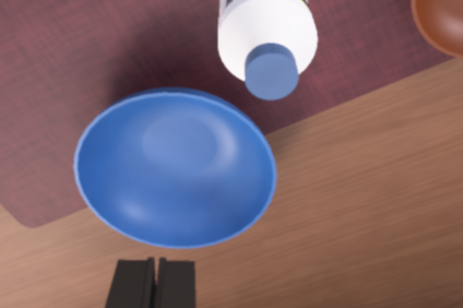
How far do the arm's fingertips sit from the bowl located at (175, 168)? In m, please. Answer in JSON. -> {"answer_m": 0.39}
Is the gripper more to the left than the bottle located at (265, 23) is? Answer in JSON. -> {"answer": true}
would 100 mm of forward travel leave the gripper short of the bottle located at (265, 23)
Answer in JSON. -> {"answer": true}
